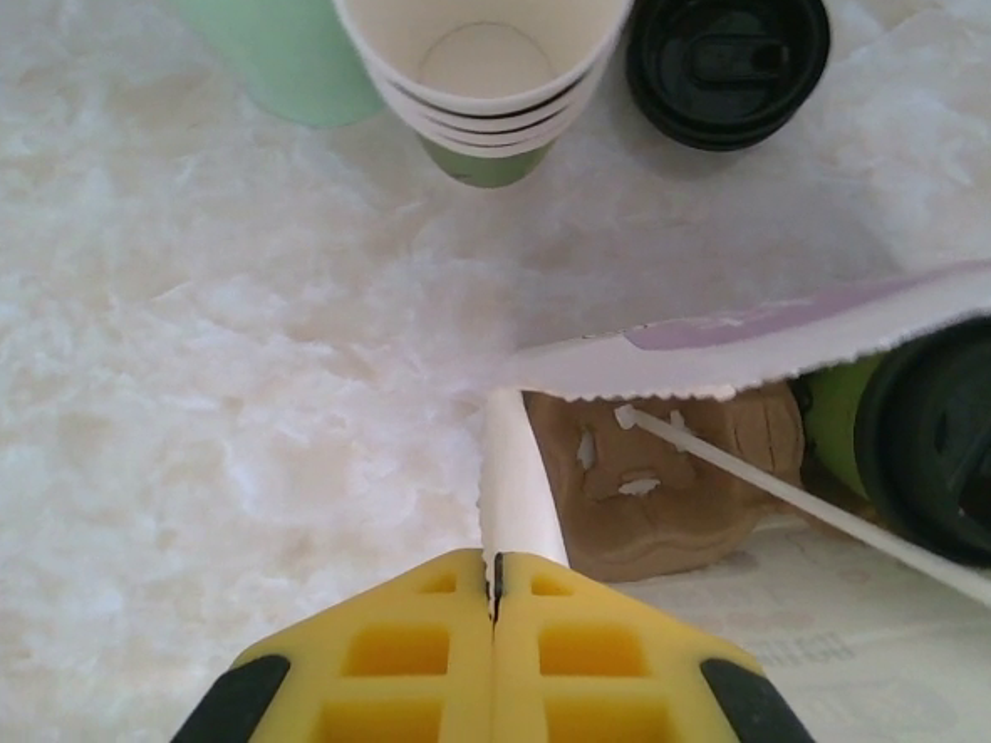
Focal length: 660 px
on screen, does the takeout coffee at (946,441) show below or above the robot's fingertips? Above.
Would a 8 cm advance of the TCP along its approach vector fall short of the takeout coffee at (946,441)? Yep.
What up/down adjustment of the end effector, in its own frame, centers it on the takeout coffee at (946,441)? Down: 5.0 cm.
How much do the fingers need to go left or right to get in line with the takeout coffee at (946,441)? Right: 14.8 cm.
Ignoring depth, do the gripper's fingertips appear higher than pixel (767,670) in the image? Yep.
